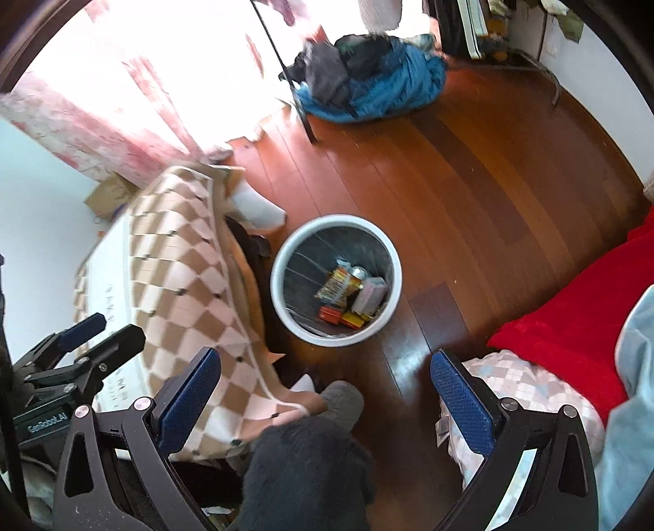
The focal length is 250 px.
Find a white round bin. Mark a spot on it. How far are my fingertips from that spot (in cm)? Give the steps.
Where the fingertips would meet: pixel (326, 346), depth ≈ 12.9 cm
White round bin: pixel (305, 260), depth ≈ 56.7 cm
Ahead = object depth - fingertip depth = 56.7 - 12.9 = 43.8 cm
Right of the fingertips ≈ -4.4 cm
Down from the fingertips ≈ -7.3 cm
Straight-line distance = √(ahead² + right² + down²) = √(43.8² + (-4.4)² + (-7.3)²) = 44.6 cm
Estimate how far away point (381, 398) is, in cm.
62.9
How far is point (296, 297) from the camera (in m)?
0.550
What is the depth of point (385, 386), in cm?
63.5
